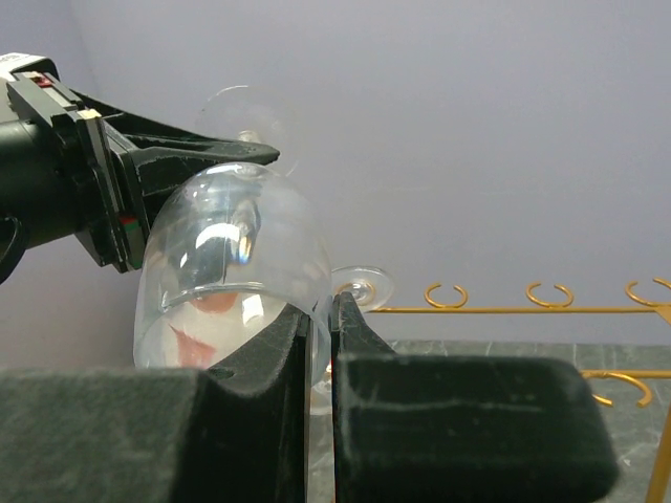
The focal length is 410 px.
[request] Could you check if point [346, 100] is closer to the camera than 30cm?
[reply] No.
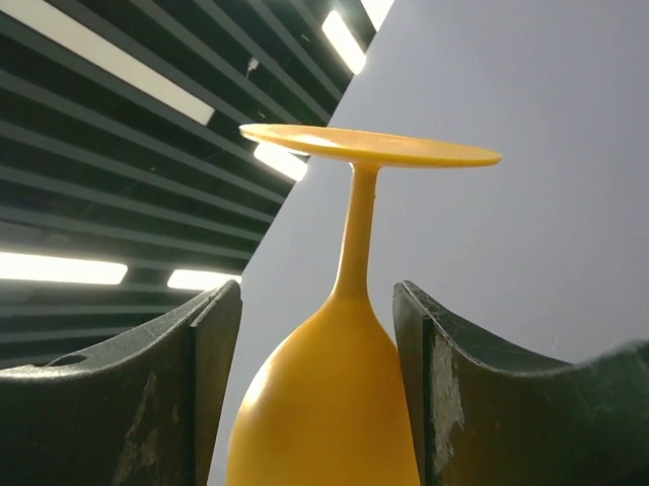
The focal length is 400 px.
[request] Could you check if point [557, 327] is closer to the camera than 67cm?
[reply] Yes.
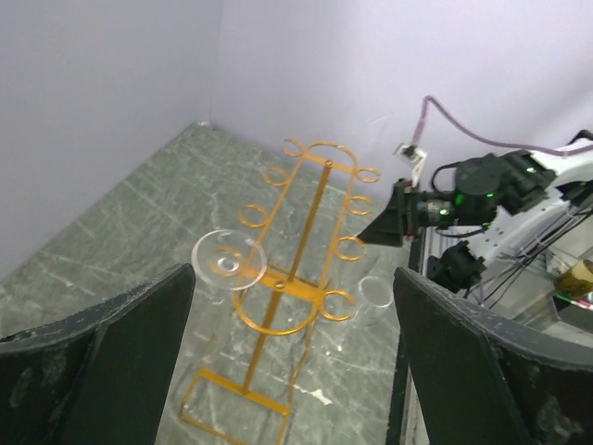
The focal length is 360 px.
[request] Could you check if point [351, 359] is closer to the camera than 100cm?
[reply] Yes.
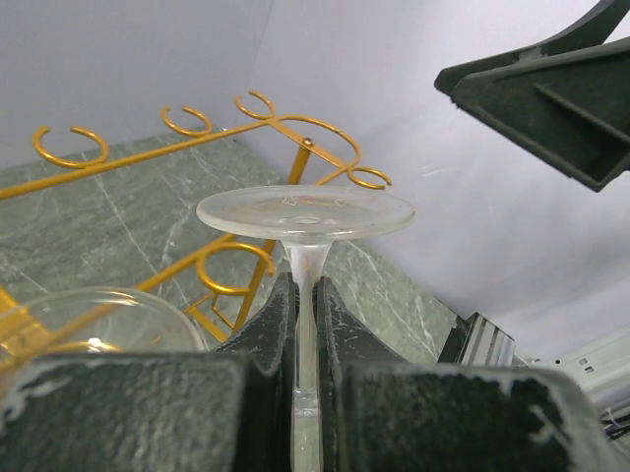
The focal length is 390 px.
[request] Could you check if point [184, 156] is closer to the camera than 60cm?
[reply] No.
